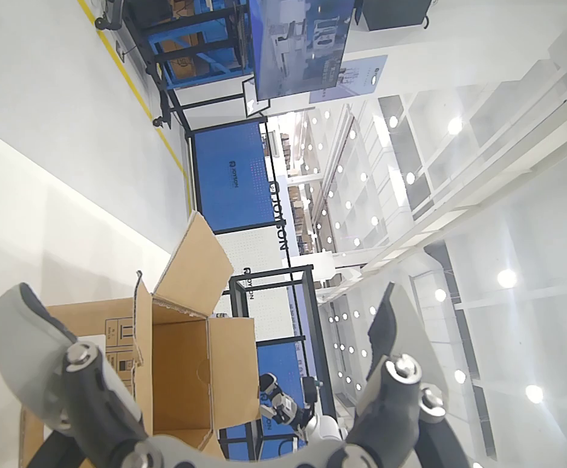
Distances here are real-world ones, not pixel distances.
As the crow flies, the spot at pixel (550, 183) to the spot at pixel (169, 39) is 513 cm.
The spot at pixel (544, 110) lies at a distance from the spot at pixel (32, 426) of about 555 cm.
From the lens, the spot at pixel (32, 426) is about 25 cm away.
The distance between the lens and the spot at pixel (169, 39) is 258 cm.
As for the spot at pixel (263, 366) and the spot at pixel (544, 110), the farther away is the spot at pixel (544, 110).
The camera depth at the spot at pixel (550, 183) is 437 cm.
